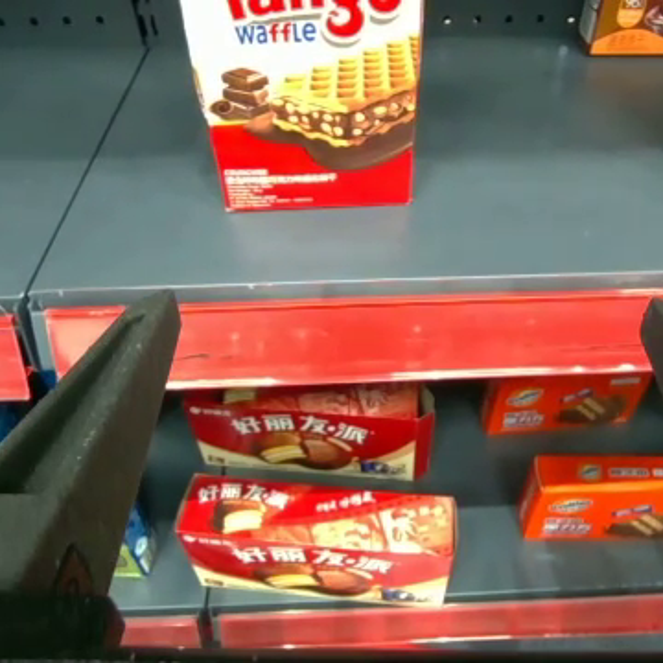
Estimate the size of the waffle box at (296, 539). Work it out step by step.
Physical size ≈ 22.5 cm
Endpoints: (177, 529), (454, 553)
Size in the image = sqrt((454 - 177)^2 + (553 - 529)^2) = 278 px
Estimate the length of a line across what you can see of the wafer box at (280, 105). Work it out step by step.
Physical size ≈ 9.2 cm
Endpoints: (201, 105), (417, 105)
Size in the image = 417 - 201 = 216 px
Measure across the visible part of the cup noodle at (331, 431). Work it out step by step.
Physical size ≈ 23.4 cm
Endpoints: (194, 431), (431, 431)
Size in the image = 431 - 194 = 237 px
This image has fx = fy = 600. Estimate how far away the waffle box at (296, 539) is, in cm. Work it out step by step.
Depth = focal length * physical size / size in the image = 600 * 22.5 / 278 = 48.6 cm
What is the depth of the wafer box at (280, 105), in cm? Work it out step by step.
Depth = focal length * physical size / size in the image = 600 * 9.2 / 216 = 25.6 cm
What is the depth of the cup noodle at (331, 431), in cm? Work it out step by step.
Depth = focal length * physical size / size in the image = 600 * 23.4 / 237 = 59.2 cm
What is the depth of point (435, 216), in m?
0.294
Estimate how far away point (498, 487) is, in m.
0.623
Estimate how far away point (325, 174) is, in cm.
28.0
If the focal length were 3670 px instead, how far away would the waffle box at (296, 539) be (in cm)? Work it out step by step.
Depth = focal length * physical size / size in the image = 3670 * 22.5 / 278 = 297.0 cm
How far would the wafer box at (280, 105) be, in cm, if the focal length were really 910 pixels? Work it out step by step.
Depth = focal length * physical size / size in the image = 910 * 9.2 / 216 = 38.8 cm
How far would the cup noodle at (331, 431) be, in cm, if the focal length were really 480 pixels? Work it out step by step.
Depth = focal length * physical size / size in the image = 480 * 23.4 / 237 = 47.4 cm
